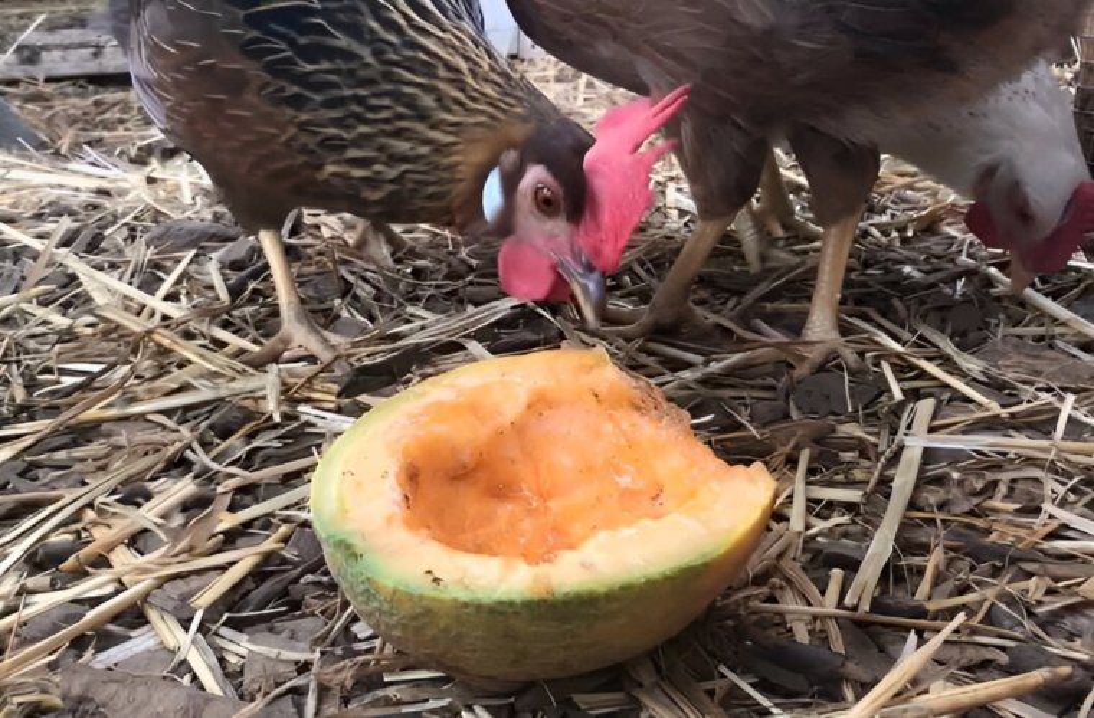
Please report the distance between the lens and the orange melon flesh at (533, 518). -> About 20.6 inches.
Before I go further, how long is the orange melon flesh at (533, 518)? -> About 5.5 inches.
